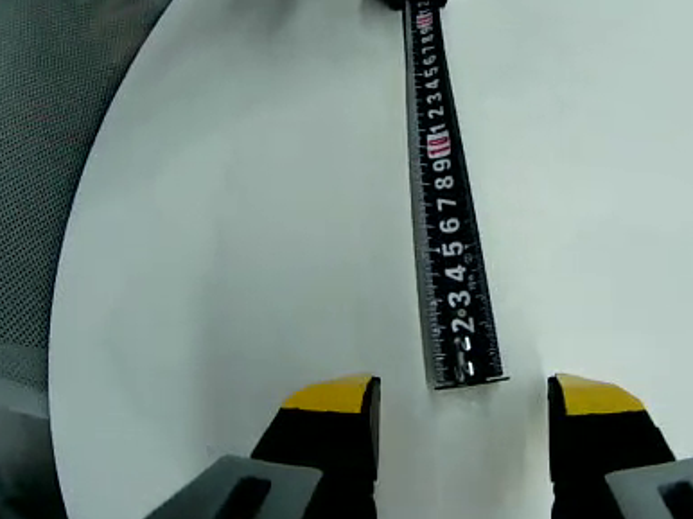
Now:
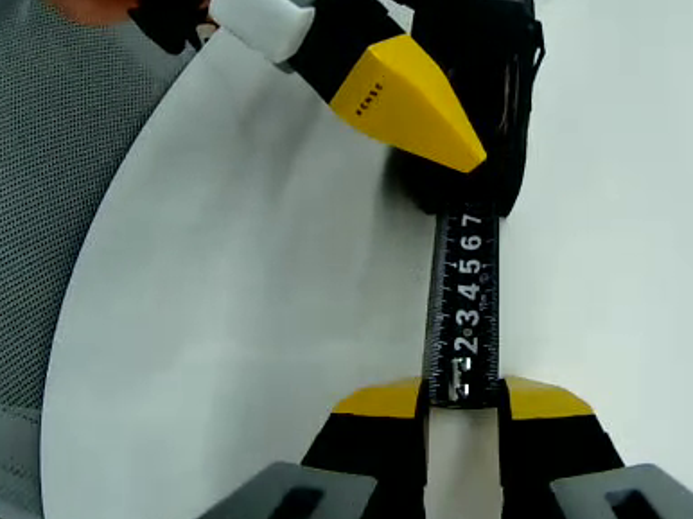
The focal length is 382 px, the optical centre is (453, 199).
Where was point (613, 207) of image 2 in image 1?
[513, 2]
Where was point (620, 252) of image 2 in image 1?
[520, 19]
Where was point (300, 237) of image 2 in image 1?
[309, 39]
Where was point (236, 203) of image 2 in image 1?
[254, 38]
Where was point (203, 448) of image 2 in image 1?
[239, 179]
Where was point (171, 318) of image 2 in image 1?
[208, 112]
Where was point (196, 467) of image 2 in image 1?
[231, 198]
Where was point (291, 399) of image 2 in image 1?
[314, 117]
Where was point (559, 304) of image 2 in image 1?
[485, 42]
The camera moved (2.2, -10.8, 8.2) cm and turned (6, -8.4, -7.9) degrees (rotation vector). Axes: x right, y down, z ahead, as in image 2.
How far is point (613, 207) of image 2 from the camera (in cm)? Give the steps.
In image 1: (513, 2)
Lens distortion: too large to triangulate
Depth by eye ~ 16.4 cm
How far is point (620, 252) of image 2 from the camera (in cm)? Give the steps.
In image 1: (520, 19)
Lens distortion: too large to triangulate
Depth by eye ~ 15.1 cm
